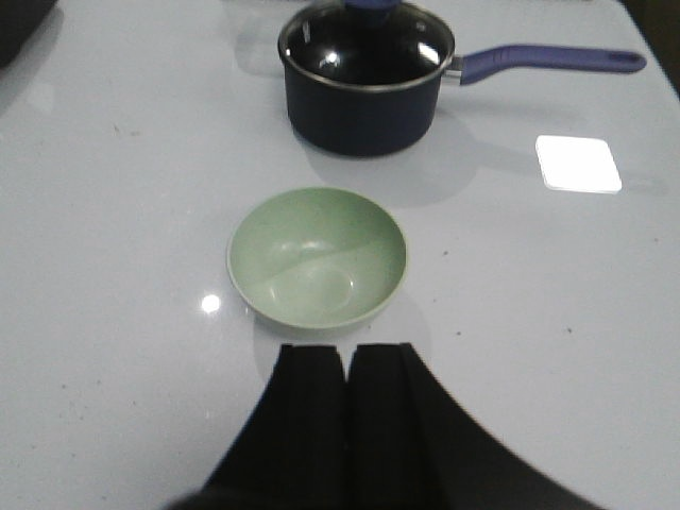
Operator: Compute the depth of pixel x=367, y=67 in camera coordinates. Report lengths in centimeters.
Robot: Pixel x=367, y=67 sits about 48.5 centimeters away.
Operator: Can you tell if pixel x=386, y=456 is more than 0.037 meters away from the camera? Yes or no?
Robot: yes
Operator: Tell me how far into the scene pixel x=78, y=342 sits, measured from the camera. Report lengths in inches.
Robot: I'd estimate 15.6 inches.
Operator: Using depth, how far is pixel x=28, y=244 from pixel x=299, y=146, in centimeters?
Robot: Around 26.4 centimeters, point to point.
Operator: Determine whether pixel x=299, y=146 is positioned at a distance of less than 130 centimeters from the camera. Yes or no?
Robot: yes
